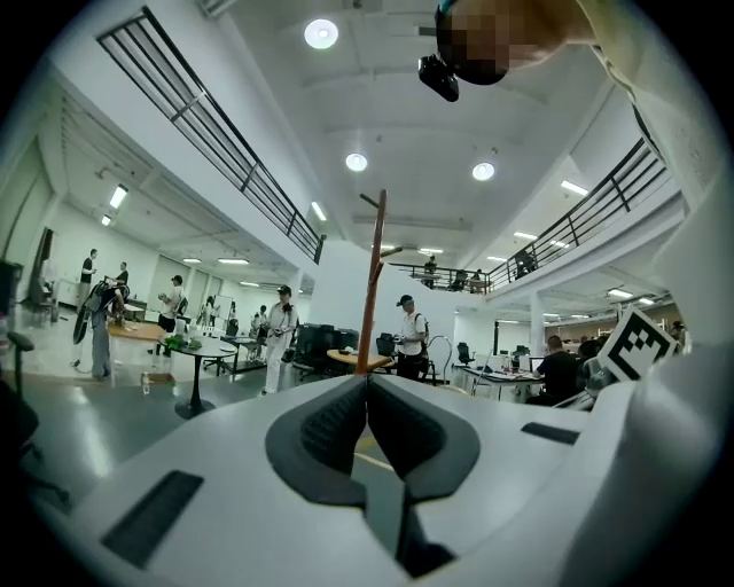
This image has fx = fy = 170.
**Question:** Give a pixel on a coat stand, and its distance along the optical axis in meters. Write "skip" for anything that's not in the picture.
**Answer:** column 373, row 288, 0.59m

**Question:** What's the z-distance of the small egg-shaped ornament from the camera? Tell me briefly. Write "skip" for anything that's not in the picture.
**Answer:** skip

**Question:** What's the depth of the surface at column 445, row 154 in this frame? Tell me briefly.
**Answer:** 3.85m, roughly.

